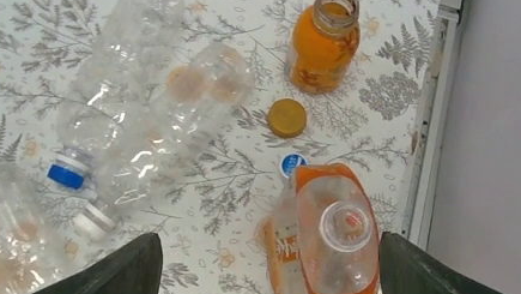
To bring the bottle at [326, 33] into line with the stationary gripper, toward which side of the picture should it be moved? left
Picture the gripper moving 41 cm forward the way it points: would its fingertips end up past the bottle? (yes/no) yes
